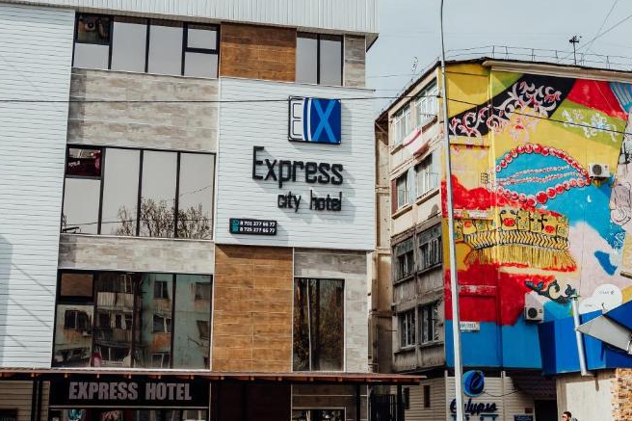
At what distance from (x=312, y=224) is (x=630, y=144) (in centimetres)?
1855

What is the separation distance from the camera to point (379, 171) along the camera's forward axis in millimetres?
47128

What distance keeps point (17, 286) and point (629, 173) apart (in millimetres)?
25952

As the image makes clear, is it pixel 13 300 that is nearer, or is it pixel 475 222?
pixel 13 300

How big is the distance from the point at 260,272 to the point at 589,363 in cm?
1139

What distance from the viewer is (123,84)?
2781 cm

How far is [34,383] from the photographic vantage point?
80.4 feet

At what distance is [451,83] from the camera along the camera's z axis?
38.9 m

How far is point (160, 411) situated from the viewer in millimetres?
26210

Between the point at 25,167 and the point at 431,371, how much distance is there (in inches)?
800

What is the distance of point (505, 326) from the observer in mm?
37307

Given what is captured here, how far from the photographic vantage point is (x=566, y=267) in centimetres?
3817

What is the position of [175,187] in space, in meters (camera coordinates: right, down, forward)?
(-4.12, -0.68, 27.56)

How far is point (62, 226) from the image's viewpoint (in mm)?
26673

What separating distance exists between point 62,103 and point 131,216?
3870mm

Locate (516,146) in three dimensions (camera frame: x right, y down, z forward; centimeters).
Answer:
(840, -266, 3884)

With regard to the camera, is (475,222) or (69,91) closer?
(69,91)

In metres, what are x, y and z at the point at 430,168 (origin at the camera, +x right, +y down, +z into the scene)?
(4.93, -1.83, 40.19)

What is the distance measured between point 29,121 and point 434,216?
1808cm

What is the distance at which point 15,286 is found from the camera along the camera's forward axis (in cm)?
2580

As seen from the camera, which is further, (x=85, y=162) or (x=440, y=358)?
(x=440, y=358)
